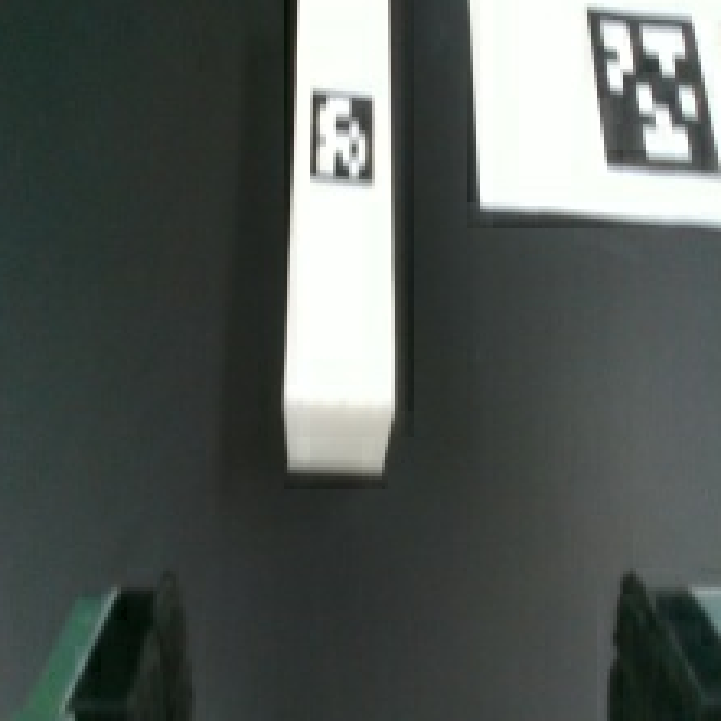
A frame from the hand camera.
Q1. How far is the spot at (262, 249) from where the picture was taken?
A1. 18 centimeters

Q2. How far is the spot at (706, 197) from where the picture was taken?
A2. 20 centimeters

Q3. How far is the spot at (327, 321) from where the picture was taken?
A3. 14 centimeters

